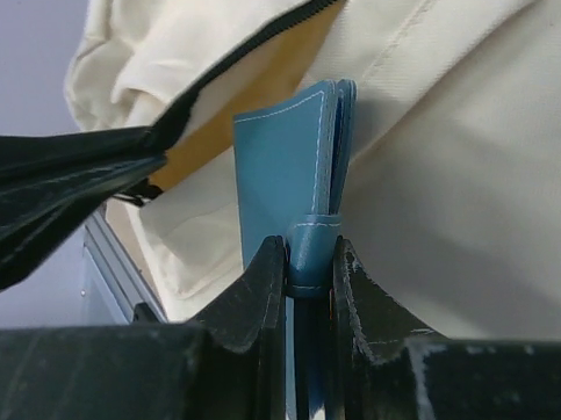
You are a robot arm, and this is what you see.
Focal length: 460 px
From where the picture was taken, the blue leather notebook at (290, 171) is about 13.7 cm away.
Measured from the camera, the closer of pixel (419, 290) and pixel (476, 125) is pixel (476, 125).
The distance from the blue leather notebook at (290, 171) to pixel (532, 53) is 8.5 cm.
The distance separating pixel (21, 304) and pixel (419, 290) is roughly 60.5 cm.
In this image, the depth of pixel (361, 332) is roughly 7.4 cm.
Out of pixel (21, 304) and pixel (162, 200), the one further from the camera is pixel (21, 304).
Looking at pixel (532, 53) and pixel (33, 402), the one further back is pixel (532, 53).
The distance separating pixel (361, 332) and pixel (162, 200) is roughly 14.7 cm.
